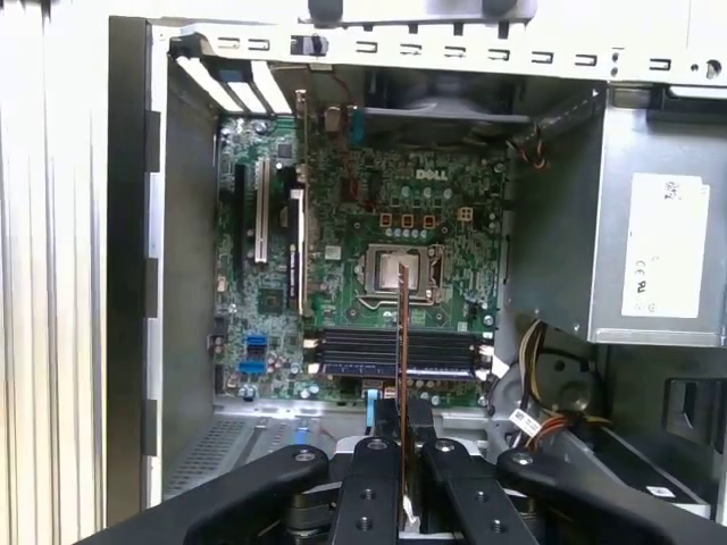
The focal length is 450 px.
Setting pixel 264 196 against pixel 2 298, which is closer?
pixel 264 196

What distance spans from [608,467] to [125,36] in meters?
0.38

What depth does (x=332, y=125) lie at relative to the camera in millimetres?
356

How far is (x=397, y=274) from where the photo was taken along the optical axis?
0.39m

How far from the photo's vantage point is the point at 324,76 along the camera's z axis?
262 millimetres

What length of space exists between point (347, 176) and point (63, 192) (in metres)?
0.25

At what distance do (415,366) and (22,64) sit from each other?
42.9cm

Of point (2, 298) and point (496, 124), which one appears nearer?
point (496, 124)

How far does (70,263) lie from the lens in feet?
1.31

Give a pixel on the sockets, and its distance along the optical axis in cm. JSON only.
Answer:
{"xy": [352, 352], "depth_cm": 38.8}

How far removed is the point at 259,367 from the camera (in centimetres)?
39.2

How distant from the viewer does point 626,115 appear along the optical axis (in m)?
0.24

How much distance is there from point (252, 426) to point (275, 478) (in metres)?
0.31

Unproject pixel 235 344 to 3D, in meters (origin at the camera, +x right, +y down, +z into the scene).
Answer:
(-0.113, 0.059, 0.393)

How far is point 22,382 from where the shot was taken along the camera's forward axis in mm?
407

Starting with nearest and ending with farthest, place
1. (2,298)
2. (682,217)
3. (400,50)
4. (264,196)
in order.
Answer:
(400,50) → (682,217) → (264,196) → (2,298)

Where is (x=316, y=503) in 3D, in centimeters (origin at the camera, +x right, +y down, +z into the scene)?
(-1.1, 5.2, 10.3)

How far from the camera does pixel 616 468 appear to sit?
29.6 cm
